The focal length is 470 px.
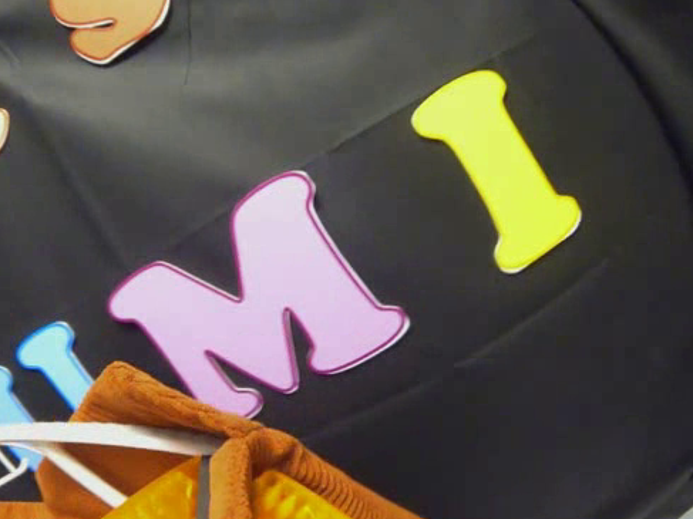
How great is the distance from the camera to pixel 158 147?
1.850 feet

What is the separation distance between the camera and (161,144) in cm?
56.4

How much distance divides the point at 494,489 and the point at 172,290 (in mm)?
585

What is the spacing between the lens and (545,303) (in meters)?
0.58

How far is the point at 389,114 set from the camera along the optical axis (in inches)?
22.58

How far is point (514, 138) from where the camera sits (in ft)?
1.90

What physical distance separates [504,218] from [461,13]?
348mm

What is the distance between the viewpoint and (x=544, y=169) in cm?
58.0

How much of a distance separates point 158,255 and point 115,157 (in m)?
0.17

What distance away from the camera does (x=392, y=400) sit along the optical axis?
0.57 metres

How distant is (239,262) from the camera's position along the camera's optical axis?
1.853 feet

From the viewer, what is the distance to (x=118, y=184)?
1.841ft

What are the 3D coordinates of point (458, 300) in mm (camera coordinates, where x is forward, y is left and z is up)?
(576, -149, -60)

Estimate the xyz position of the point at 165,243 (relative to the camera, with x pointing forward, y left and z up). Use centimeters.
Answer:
(56.3, 23.7, 2.3)

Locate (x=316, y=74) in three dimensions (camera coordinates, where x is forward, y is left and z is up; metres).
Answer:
(0.573, 0.028, 0.284)

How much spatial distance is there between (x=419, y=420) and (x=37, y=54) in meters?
0.88

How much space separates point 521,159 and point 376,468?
0.51 m

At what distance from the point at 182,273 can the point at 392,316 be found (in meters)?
0.28
